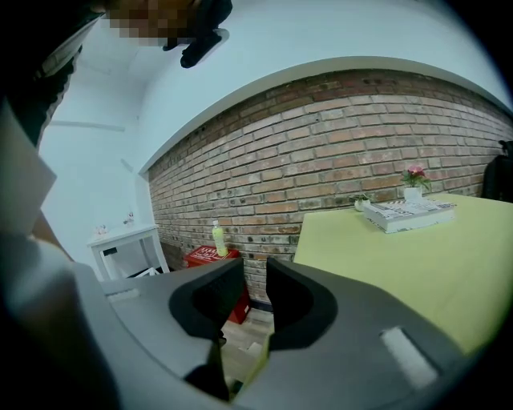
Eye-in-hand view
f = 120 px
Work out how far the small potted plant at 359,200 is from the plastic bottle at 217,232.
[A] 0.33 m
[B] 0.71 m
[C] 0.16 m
[B] 0.71 m
